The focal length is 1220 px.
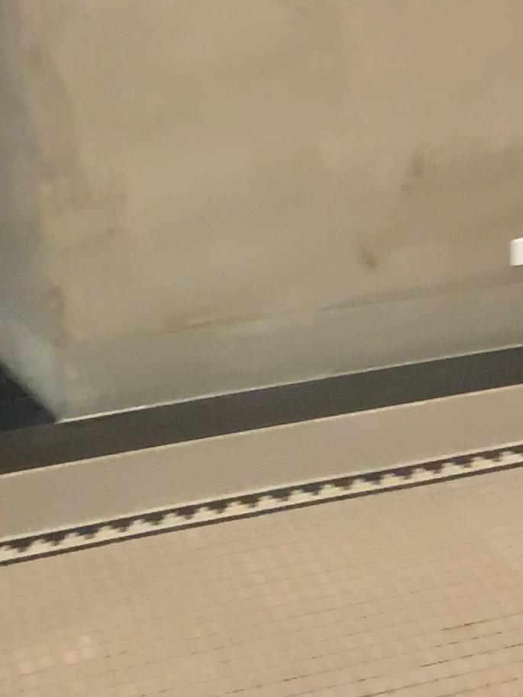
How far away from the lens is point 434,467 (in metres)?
3.15

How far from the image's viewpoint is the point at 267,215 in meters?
3.47

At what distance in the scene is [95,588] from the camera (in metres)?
2.71

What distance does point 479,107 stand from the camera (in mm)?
3562

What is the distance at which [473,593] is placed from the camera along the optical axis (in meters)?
2.66

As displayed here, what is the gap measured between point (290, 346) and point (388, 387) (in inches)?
11.9

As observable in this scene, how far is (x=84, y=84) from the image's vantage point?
316 centimetres

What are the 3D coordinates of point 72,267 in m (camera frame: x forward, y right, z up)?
(3.34, -0.52, 0.22)

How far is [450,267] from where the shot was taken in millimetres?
3730

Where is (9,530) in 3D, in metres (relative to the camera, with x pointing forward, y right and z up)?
(2.93, -0.60, -0.43)

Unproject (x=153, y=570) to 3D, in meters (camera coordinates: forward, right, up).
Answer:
(2.77, -0.24, -0.49)

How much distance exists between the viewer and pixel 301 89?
337cm

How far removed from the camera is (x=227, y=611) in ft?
8.63
